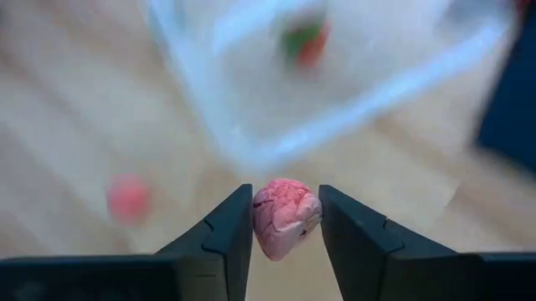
What is the separation between the fingertips and the pink-red berry?
Answer: ~1.9 centimeters.
